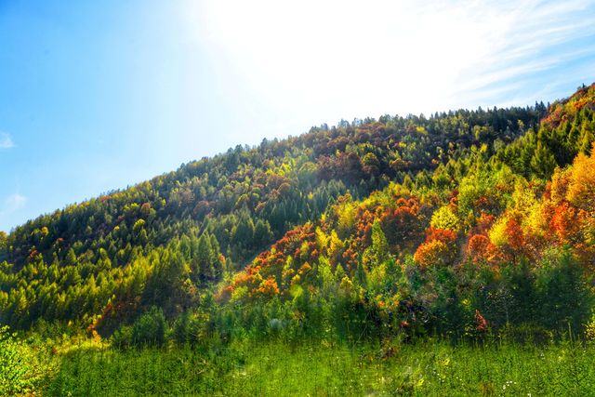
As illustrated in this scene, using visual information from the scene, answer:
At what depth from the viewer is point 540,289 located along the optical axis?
35250mm

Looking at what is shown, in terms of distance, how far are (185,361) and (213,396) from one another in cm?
873

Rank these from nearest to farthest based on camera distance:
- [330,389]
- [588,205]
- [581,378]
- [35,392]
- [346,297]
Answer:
[581,378], [330,389], [35,392], [346,297], [588,205]

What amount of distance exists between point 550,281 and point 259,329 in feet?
100

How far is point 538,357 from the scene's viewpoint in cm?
2134

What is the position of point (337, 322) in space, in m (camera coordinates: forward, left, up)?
(35.16, -3.59, -10.98)

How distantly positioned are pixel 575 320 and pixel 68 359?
42.4 m

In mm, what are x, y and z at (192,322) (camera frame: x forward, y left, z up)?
(57812, 15280, -18064)

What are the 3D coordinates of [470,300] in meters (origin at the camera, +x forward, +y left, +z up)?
(34.41, -15.08, -8.89)

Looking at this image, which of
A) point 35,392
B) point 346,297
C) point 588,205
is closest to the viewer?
point 35,392

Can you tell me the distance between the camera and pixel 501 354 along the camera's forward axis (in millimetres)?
22891

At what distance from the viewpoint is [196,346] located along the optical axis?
35.2 m

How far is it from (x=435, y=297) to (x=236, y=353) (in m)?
19.4

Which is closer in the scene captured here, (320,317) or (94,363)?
(94,363)

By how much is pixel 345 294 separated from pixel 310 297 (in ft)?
38.8

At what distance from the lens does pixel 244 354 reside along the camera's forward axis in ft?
97.8

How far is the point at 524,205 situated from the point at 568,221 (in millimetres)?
18929

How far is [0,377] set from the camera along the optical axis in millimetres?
23781

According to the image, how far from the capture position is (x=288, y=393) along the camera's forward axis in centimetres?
1873

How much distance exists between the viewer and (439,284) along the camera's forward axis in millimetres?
43938

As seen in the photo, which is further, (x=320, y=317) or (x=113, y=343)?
(x=113, y=343)

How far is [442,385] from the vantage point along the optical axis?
16375 mm

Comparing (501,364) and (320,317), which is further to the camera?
(320,317)
